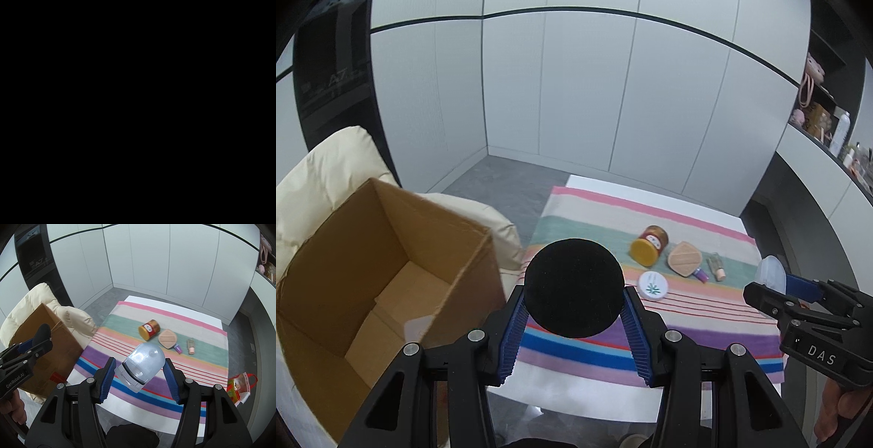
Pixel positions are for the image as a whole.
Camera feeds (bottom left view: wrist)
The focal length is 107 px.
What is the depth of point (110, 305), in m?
1.311
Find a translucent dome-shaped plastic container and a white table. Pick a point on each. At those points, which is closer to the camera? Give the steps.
Translucent dome-shaped plastic container: pixel (143, 363), depth ≈ 10.6 cm
White table: pixel (138, 298), depth ≈ 57.3 cm
Compare the depths: 10.6 < 57.3
Closer: translucent dome-shaped plastic container
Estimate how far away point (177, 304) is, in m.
1.245
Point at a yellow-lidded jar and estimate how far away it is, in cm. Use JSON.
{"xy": [149, 329], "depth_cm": 36.6}
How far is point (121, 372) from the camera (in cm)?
11.4
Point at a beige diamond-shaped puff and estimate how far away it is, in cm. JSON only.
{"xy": [168, 338], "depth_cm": 35.6}
